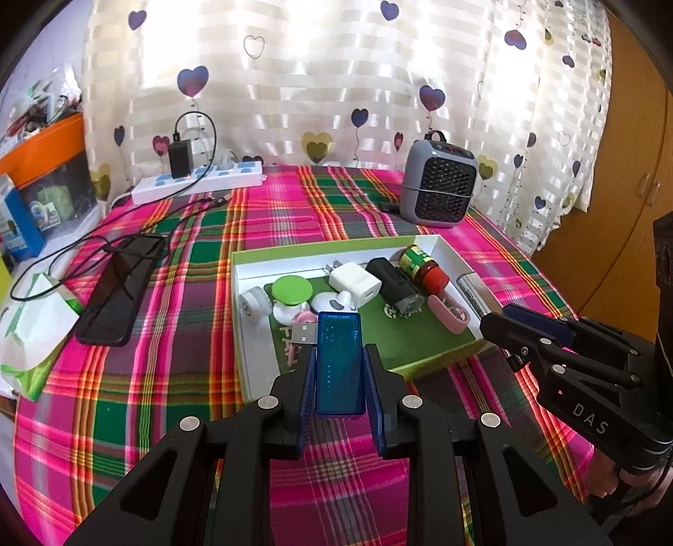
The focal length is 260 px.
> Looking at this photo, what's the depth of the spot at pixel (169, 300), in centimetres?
Roughly 21.8 cm from the viewpoint.
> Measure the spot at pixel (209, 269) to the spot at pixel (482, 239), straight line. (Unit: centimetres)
About 41.1 cm apart.
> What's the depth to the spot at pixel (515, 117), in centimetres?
Somewhere near 46.2 cm.
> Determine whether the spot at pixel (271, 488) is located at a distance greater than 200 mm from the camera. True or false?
False.
